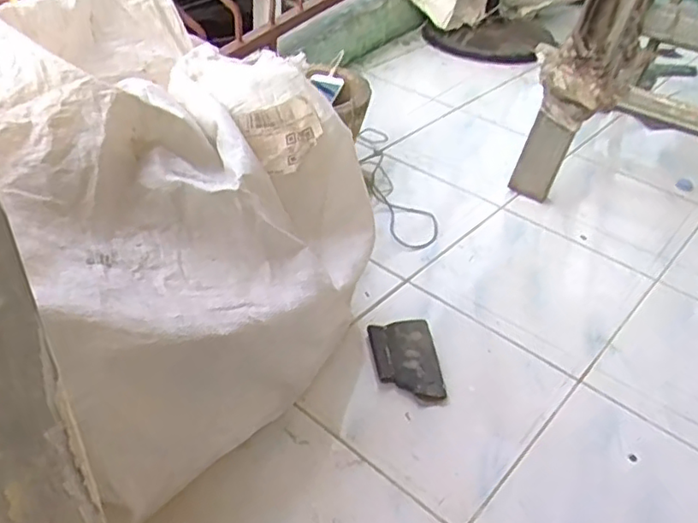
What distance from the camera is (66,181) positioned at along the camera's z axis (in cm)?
69.0

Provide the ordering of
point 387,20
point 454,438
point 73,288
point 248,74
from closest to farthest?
point 73,288
point 454,438
point 248,74
point 387,20

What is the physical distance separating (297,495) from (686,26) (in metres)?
1.159

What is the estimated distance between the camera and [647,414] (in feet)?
2.685

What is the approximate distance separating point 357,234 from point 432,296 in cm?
20.8

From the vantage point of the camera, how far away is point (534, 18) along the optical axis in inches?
70.04

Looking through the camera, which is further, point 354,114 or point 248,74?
point 354,114

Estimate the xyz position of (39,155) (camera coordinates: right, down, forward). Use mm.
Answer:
(-333, -115, 686)

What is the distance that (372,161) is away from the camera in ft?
4.116

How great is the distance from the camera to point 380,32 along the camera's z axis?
169.2cm

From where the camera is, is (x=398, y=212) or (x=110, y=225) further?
(x=398, y=212)

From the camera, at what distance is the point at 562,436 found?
0.806 meters

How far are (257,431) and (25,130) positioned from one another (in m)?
0.432

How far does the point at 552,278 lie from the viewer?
1013 millimetres

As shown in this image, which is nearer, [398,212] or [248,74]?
[248,74]

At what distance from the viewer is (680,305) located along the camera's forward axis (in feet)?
3.329

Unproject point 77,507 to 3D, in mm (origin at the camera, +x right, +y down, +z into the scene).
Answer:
(-137, 124, 322)

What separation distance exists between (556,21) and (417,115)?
51.0 cm

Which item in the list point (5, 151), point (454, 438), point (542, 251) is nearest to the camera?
point (5, 151)

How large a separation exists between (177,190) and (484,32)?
1368mm

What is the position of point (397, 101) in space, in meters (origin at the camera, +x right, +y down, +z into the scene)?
(0.121, -0.402, 1.597)

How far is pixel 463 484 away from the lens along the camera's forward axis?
746 millimetres

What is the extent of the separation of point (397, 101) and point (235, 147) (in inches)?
35.76
